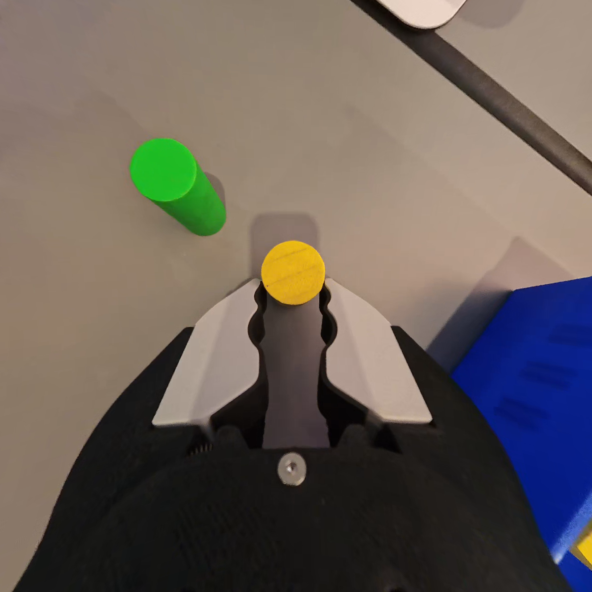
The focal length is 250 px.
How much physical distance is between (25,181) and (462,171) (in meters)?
0.315

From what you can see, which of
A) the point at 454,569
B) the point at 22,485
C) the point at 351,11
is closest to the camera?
the point at 454,569

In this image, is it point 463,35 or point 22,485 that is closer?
point 22,485

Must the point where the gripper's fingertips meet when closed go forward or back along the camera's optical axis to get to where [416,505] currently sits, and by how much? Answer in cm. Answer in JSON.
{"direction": "back", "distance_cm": 10.0}

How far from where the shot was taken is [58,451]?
168 mm

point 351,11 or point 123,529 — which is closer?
point 123,529

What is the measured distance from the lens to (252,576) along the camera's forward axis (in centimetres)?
3.8

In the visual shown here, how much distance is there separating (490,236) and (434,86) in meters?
0.122

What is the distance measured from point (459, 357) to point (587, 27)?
0.279 m

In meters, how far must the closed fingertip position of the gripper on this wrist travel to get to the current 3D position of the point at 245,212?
0.072

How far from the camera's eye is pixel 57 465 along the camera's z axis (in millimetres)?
167

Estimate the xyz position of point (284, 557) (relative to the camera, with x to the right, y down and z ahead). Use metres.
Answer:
(-0.002, 0.042, 0.040)

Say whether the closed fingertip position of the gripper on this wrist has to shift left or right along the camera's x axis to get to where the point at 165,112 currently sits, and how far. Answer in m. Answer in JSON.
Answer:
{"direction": "left", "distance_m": 0.093}

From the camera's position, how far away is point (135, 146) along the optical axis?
17.7 centimetres

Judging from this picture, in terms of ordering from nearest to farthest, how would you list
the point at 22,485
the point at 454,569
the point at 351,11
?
the point at 454,569 → the point at 22,485 → the point at 351,11

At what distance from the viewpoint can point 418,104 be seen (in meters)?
0.188

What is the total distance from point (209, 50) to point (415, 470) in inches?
10.50

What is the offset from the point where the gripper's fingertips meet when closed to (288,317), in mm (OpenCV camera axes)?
(-4, 22, 33)

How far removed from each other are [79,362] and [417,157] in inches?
11.12

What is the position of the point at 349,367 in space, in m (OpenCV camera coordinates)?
(0.017, 0.022, 0.078)

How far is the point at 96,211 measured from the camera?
0.174 m

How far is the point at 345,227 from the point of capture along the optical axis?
0.598ft

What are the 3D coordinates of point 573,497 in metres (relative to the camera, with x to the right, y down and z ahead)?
(0.091, 0.066, 0.082)

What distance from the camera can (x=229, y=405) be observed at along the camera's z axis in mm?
66

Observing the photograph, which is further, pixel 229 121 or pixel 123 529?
pixel 229 121

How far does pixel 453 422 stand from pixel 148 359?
0.591ft

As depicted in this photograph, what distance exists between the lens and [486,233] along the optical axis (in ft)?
0.612
